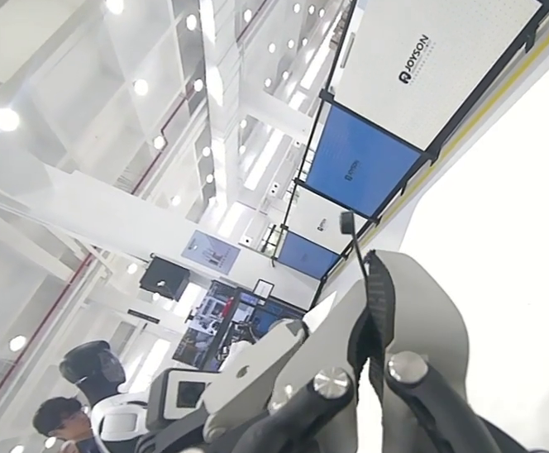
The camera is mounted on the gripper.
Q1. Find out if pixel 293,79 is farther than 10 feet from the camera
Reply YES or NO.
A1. YES

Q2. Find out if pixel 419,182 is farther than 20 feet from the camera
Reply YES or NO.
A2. NO

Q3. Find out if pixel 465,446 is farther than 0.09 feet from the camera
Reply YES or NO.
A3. YES

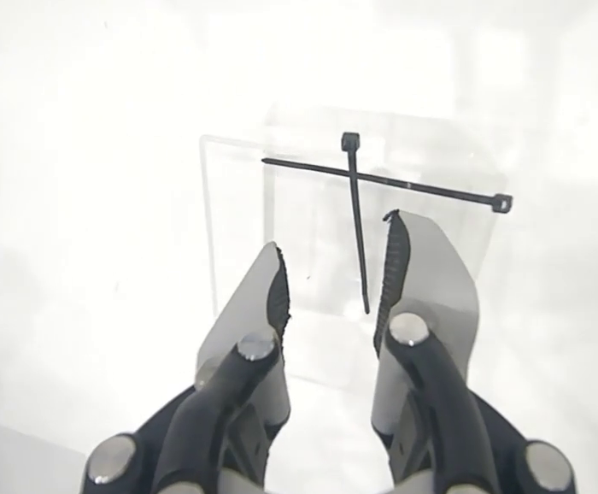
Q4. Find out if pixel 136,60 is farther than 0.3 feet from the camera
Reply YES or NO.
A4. YES

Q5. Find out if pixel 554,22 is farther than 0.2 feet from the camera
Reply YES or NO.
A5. YES

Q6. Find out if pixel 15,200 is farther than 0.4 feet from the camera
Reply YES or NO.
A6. YES

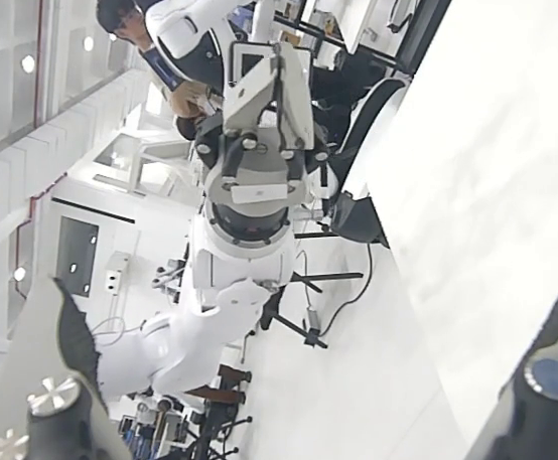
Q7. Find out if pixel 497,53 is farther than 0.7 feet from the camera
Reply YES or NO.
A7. YES

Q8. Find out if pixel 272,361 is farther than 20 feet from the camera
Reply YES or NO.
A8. NO

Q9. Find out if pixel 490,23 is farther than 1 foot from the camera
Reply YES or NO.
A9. YES

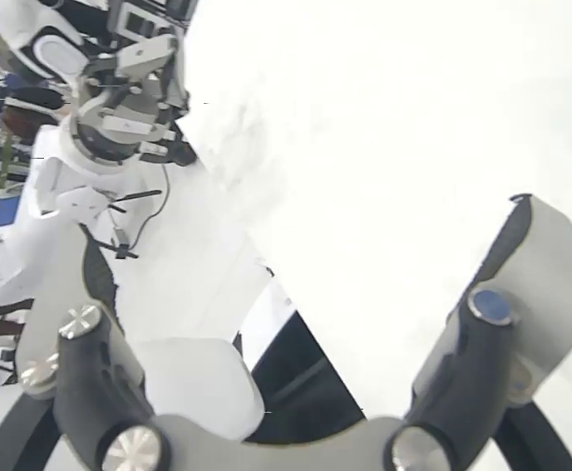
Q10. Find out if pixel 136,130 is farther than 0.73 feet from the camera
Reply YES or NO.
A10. YES

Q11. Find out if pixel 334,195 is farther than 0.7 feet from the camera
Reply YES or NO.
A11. YES

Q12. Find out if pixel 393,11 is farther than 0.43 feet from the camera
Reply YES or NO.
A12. YES

